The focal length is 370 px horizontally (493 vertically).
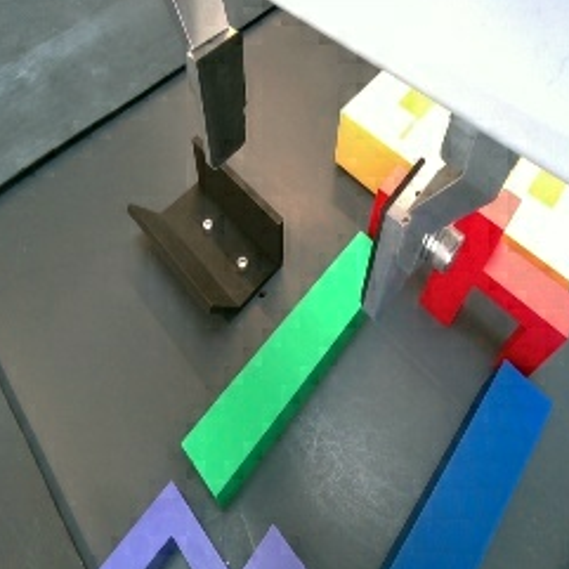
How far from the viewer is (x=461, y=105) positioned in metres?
0.062

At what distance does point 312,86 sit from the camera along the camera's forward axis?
478 millimetres

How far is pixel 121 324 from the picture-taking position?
0.322m

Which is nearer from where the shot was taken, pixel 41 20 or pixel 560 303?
pixel 560 303

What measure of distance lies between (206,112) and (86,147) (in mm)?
359

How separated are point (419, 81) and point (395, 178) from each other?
258 mm

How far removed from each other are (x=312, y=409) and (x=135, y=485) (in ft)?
0.458

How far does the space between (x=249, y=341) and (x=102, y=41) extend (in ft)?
1.104

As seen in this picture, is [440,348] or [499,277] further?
[440,348]

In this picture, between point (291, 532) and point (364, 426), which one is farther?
point (364, 426)

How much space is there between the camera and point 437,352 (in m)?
0.318

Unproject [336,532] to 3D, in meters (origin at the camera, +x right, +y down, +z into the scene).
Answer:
(0.036, 0.130, 0.256)

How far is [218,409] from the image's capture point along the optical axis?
25.5 centimetres

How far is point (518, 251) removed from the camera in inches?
12.06

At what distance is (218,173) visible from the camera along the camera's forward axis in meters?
0.349

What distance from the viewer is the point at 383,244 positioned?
115 millimetres

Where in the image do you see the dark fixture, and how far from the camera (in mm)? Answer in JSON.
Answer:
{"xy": [211, 237], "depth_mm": 358}

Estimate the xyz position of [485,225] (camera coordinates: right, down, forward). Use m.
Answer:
(0.137, -0.030, 0.255)
